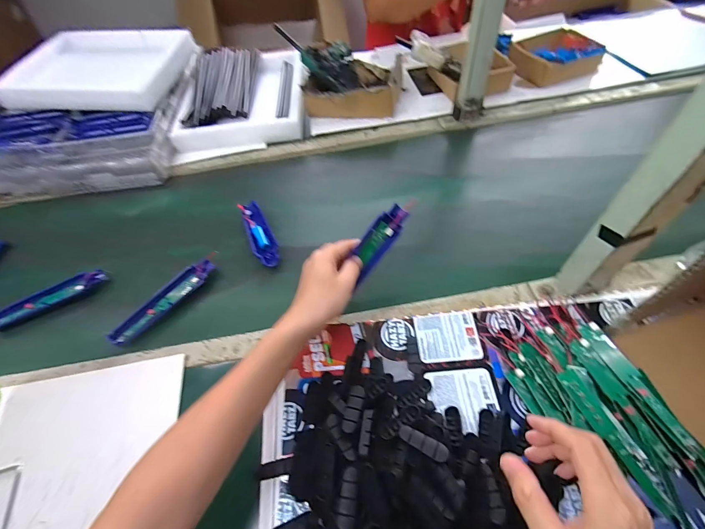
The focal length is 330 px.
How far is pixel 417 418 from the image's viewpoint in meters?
0.344

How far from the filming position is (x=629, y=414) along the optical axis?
35.3cm

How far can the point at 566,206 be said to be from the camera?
559mm

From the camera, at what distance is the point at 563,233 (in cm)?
53.5

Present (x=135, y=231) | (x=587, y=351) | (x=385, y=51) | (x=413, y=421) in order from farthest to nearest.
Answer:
(x=385, y=51)
(x=135, y=231)
(x=587, y=351)
(x=413, y=421)

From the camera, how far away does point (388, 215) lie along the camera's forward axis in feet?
1.429

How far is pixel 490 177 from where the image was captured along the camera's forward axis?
66.9 cm

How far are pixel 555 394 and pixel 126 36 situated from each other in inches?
54.81

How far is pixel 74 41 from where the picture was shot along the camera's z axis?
896 millimetres

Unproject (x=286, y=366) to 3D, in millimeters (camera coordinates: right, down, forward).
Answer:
(-68, 105, 342)

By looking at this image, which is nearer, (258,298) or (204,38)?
(258,298)

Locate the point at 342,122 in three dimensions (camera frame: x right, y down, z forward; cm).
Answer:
(-2.3, -32.3, 75.4)

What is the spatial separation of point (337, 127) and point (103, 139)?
0.493 metres

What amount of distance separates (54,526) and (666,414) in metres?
0.661

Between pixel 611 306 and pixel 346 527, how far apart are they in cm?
42.0

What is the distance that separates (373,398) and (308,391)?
0.295 ft

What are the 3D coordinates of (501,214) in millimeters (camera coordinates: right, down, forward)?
(270, -91, 603)

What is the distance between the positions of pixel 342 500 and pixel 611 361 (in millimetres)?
328

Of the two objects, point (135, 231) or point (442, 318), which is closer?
point (442, 318)

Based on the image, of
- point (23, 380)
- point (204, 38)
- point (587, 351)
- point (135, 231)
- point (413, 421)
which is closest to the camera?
point (413, 421)

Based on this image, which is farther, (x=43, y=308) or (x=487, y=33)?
(x=487, y=33)

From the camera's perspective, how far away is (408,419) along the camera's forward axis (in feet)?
1.134

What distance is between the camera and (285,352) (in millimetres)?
338
